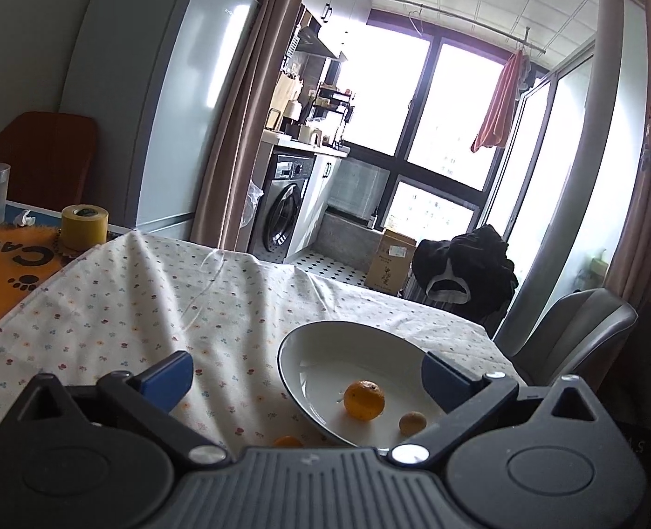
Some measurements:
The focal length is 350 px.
The camera's distance to point [195, 37] comes out to 2.7 feet.
From where the picture was taken, point [476, 330] is about 2.0 feet away.
Of point [375, 113] and point [165, 175], the more remote from the camera is point [375, 113].
In camera coordinates, point [424, 86] has a depth of 8.3 feet.
Of point [300, 66] and point [238, 176], the one farther from the camera is point [300, 66].
